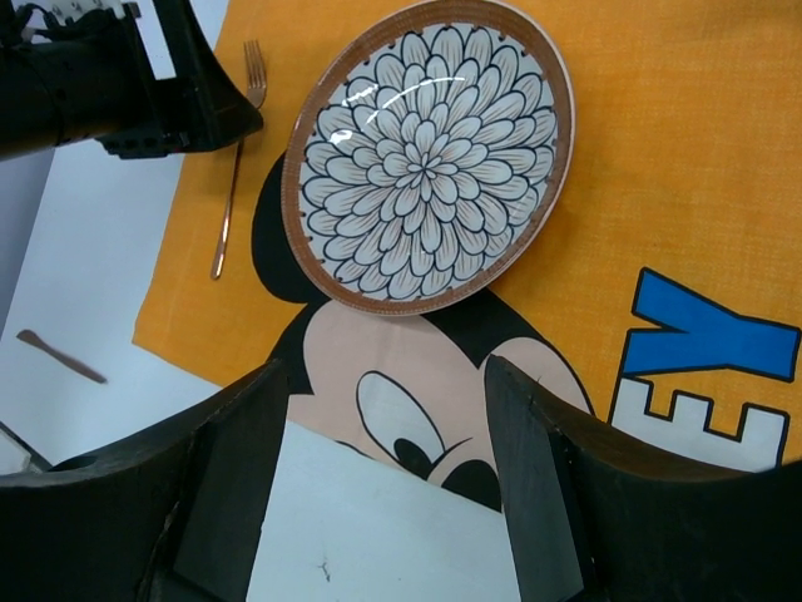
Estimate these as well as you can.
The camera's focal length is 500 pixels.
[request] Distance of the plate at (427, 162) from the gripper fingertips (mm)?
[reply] It measures 214mm.
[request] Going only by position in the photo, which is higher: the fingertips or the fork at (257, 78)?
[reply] In the photo, the fork at (257, 78) appears higher than the fingertips.
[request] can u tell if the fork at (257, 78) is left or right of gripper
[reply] Left for the fork at (257, 78).
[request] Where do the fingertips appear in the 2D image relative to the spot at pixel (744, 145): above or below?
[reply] In the 2D image, the fingertips are below the spot at pixel (744, 145).
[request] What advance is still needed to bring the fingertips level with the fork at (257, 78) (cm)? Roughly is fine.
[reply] I'd say 36cm.
